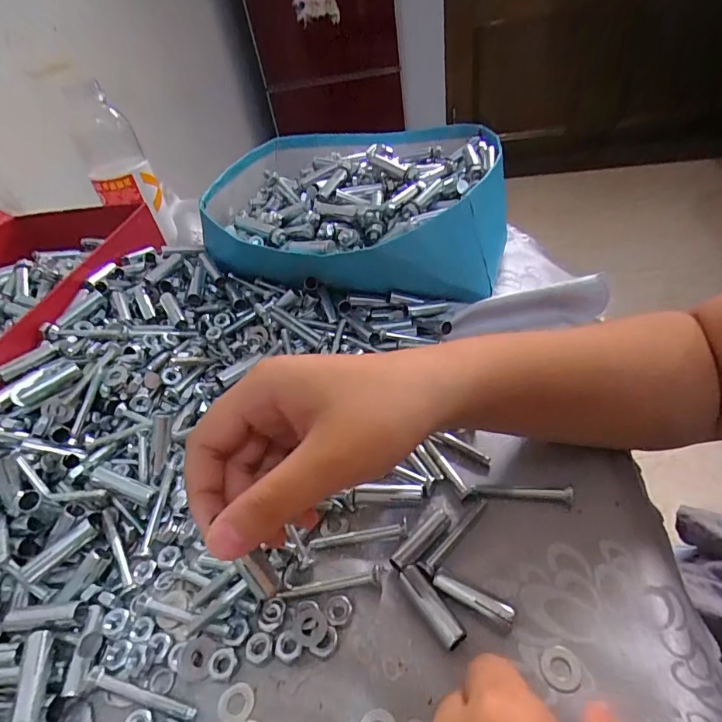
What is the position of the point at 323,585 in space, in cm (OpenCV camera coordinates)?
(-1.9, 11.6, 23.6)

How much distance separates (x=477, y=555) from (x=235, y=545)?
13.4cm

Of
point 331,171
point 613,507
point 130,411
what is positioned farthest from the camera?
point 331,171

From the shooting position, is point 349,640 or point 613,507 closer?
point 349,640

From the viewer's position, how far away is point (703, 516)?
397 millimetres

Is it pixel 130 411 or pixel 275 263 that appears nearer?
pixel 130 411

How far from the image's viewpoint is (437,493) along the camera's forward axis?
0.272 meters

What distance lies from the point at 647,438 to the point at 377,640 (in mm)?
186

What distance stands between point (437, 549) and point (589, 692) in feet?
0.278

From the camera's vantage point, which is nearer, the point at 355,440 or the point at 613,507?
the point at 355,440

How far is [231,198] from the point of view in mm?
477

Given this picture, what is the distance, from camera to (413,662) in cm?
21.0

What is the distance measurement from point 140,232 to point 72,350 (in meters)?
0.177

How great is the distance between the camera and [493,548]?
24.4 cm

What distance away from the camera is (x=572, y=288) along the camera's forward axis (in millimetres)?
377

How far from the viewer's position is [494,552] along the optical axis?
9.53 inches

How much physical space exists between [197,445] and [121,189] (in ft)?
1.423

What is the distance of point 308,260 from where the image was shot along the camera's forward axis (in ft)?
1.207

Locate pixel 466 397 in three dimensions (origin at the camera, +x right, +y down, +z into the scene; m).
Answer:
(0.047, 0.016, 0.203)

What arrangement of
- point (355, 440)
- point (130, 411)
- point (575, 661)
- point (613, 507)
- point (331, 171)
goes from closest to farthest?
point (355, 440), point (575, 661), point (613, 507), point (130, 411), point (331, 171)

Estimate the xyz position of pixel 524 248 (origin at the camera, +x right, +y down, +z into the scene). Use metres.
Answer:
(0.166, -0.115, 0.468)

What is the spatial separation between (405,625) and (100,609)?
15.8 centimetres

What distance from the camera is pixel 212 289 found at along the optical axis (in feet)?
1.328
